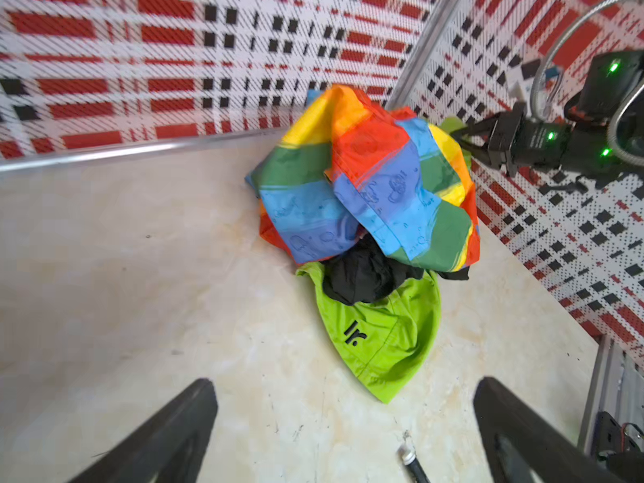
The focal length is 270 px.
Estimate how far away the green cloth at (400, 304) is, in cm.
37.7
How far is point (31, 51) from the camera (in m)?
0.306
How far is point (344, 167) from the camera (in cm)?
27.6
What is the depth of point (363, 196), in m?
0.275
